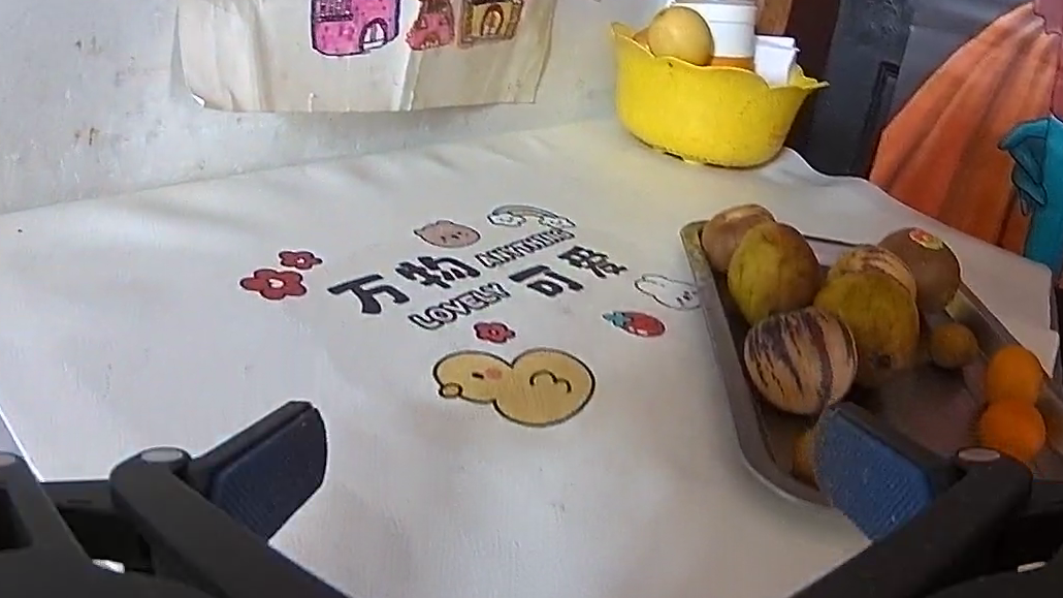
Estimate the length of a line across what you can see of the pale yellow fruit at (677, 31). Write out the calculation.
True size ≈ 5.7 cm
Opposite edges: (648, 25), (712, 40)
Size in the image = sqrt((712 - 648)^2 + (40 - 25)^2) = 66 px
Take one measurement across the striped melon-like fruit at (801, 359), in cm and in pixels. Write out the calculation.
True size ≈ 4.7 cm
Opposite edges: (757, 388), (848, 330)
Size in the image = sqrt((848 - 757)^2 + (388 - 330)^2) = 108 px
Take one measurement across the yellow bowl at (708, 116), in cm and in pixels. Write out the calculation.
True size ≈ 16.7 cm
Opposite edges: (617, 82), (790, 126)
Size in the image = sqrt((790 - 617)^2 + (126 - 82)^2) = 179 px
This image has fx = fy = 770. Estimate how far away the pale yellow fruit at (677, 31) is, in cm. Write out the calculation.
Distance from the camera = focal length * true size / size in the image = 770 * 5.7 / 66 = 66.5 cm
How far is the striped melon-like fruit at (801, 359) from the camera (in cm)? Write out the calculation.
Distance from the camera = focal length * true size / size in the image = 770 * 4.7 / 108 = 33.5 cm
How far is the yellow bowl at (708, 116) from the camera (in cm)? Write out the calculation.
Distance from the camera = focal length * true size / size in the image = 770 * 16.7 / 179 = 71.8 cm
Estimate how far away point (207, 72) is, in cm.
39.8
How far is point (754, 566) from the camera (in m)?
0.233
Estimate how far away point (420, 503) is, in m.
0.233
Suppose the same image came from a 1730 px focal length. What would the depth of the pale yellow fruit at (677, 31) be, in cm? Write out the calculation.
Distance from the camera = focal length * true size / size in the image = 1730 * 5.7 / 66 = 149.4 cm
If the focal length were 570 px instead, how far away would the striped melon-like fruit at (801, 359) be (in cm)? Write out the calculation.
Distance from the camera = focal length * true size / size in the image = 570 * 4.7 / 108 = 24.8 cm
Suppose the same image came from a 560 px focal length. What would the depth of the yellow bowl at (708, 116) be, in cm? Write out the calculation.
Distance from the camera = focal length * true size / size in the image = 560 * 16.7 / 179 = 52.2 cm
